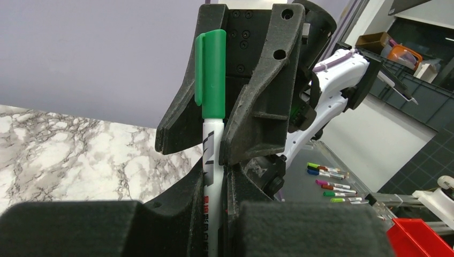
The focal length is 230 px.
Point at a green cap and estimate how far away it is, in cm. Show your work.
Pixel: (210, 40)
Endpoints: (209, 118), (210, 31)
Size in the image = √((210 − 209)² + (118 − 31)²) = 87 px
Actual size ≈ 4.0 cm
Depth = focal length × actual size ÷ size in the image = 230 × 4.0 ÷ 87 = 10.6 cm
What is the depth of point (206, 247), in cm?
9.6
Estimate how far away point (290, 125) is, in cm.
30.0
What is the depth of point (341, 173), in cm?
81.5
